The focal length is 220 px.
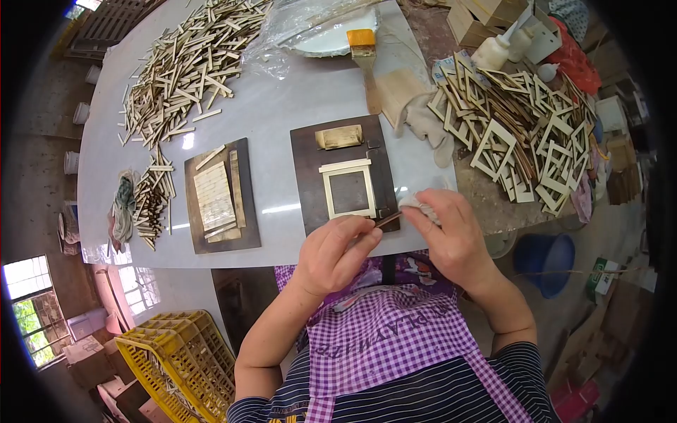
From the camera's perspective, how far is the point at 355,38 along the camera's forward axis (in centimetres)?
25.0

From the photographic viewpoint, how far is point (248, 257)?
365 millimetres

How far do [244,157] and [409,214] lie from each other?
11.14 inches

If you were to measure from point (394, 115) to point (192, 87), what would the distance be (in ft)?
1.374

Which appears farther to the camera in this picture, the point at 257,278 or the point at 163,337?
the point at 257,278

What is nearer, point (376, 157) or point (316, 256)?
point (316, 256)

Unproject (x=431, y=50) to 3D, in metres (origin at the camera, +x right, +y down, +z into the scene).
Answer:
(0.204, -0.343, 0.314)

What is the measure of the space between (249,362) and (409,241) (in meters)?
0.331

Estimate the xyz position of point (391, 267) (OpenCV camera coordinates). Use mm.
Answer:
(119, 103, 421)

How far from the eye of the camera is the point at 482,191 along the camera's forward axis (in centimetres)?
32.1

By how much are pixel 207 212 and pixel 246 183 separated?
0.318ft

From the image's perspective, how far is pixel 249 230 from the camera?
1.157ft

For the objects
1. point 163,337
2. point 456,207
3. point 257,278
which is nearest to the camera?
point 456,207

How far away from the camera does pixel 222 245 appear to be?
36.1 cm

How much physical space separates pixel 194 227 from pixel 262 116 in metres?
0.253

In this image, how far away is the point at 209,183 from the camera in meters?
0.355

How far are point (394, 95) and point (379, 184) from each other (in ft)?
0.519

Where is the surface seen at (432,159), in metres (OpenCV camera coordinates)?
(0.161, -0.092, 0.315)

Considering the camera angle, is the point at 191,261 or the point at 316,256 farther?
the point at 191,261

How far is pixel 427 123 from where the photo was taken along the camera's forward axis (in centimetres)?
29.1

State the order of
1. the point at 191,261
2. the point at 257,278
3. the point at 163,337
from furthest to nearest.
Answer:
the point at 257,278 → the point at 163,337 → the point at 191,261

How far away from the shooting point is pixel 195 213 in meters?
0.365

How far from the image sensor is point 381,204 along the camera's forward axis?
321 mm
